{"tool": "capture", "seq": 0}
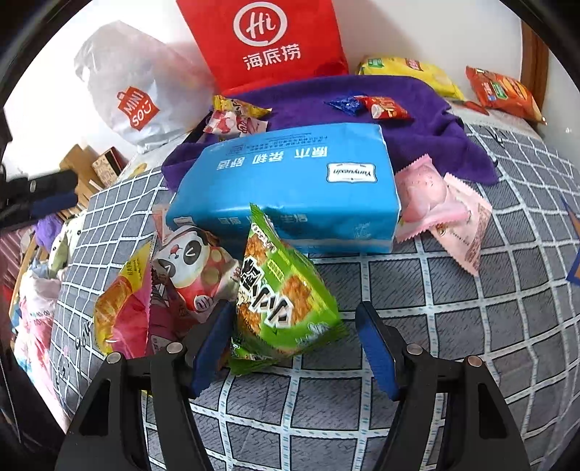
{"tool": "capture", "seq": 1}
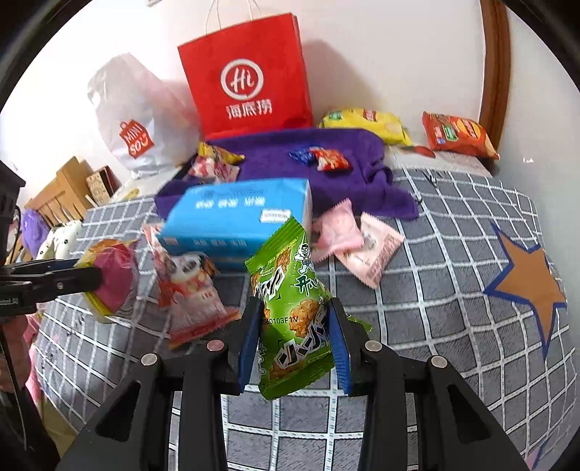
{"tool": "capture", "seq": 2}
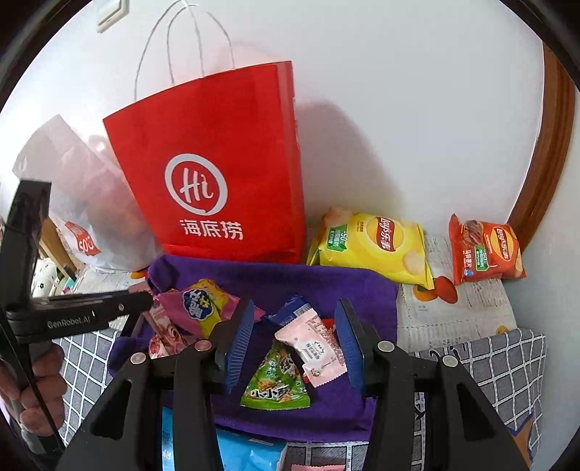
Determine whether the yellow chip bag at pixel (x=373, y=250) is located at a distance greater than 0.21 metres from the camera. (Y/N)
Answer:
Y.
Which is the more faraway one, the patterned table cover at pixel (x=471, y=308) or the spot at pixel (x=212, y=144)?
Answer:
The patterned table cover at pixel (x=471, y=308) is the more distant one.
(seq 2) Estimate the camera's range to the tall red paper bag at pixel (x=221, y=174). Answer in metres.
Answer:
Roughly 0.212 metres from the viewpoint.
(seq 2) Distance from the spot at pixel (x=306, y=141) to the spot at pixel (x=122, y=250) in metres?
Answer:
Somewhere around 0.345 metres.
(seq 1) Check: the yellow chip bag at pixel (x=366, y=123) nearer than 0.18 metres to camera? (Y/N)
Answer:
N.
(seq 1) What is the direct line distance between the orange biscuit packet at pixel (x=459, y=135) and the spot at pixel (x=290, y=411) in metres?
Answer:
About 0.546 metres apart.
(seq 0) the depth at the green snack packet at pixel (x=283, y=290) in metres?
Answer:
Depth: 0.086 metres.
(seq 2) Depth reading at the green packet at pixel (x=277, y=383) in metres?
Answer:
Roughly 0.184 metres.
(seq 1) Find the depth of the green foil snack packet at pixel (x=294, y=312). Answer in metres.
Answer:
The green foil snack packet at pixel (x=294, y=312) sits about 0.100 metres away.
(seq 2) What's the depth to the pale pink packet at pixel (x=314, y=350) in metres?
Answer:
About 0.200 metres.
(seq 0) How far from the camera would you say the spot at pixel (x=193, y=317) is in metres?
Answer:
That's 0.109 metres.
